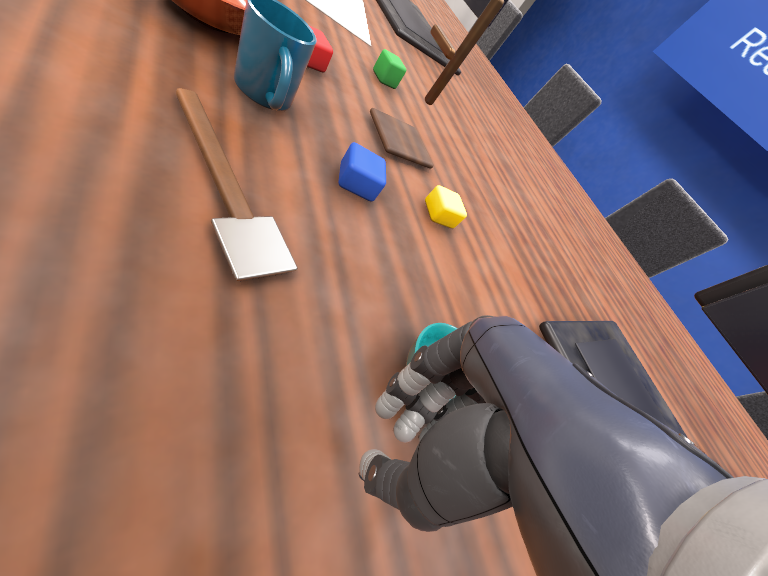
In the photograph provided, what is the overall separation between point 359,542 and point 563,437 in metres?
0.184

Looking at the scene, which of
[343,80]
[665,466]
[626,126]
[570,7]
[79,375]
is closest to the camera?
[665,466]

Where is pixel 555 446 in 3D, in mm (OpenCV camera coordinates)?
(39, 36, 69)

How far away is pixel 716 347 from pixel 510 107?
8.897 feet

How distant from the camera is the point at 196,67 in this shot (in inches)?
12.98

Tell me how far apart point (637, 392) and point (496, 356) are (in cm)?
53.1

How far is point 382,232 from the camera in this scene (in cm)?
36.3

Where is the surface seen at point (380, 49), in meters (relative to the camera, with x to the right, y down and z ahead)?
(-0.008, -0.556, 0.709)

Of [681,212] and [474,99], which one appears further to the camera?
[681,212]

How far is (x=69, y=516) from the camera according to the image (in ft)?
0.444

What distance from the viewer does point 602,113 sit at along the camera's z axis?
3100 mm

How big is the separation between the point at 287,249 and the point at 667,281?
3521 mm

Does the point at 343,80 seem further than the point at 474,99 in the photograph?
No

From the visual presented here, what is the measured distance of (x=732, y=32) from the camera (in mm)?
2148

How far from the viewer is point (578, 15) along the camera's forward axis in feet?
10.859

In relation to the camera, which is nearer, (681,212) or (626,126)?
(681,212)

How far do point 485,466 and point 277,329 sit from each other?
0.184 m

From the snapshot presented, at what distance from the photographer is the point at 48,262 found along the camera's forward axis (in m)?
0.176

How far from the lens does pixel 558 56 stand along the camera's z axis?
3.465 metres

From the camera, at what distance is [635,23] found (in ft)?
9.533

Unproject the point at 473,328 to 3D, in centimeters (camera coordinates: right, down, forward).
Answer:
(3.9, 1.8, 13.2)

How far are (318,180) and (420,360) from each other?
10.25 inches

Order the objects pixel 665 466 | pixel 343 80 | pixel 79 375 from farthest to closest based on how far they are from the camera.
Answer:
pixel 343 80, pixel 79 375, pixel 665 466
